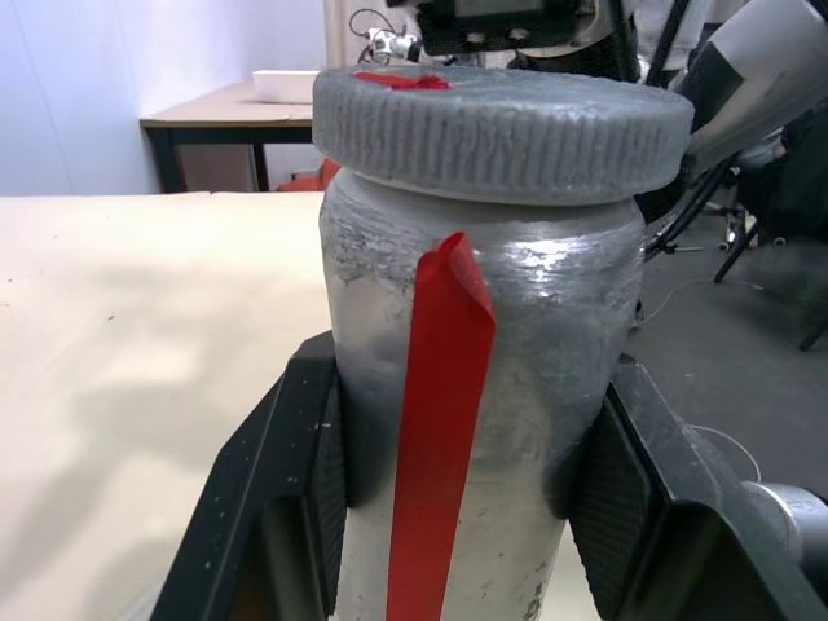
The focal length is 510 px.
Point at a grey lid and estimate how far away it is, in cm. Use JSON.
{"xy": [510, 136], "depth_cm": 5.5}
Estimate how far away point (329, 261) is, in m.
0.07
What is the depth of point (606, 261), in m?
0.06
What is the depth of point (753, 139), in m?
0.30
